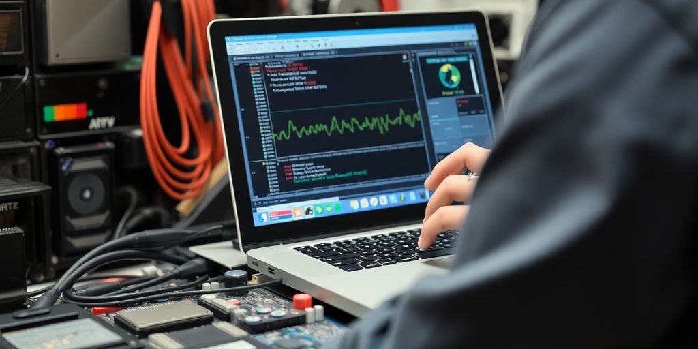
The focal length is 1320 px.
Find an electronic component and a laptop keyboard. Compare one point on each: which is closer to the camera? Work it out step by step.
Electronic component: at (82, 198), depth ~ 152.8 cm
Laptop keyboard: at (379, 250), depth ~ 133.3 cm
Compare the depths: 133.3 < 152.8
Answer: laptop keyboard
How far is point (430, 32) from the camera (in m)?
1.495
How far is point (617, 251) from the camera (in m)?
0.842
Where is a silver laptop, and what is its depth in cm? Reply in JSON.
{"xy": [349, 142], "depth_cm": 142.1}
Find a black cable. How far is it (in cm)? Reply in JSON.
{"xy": [179, 294], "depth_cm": 124.4}
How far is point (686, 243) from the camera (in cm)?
85.0
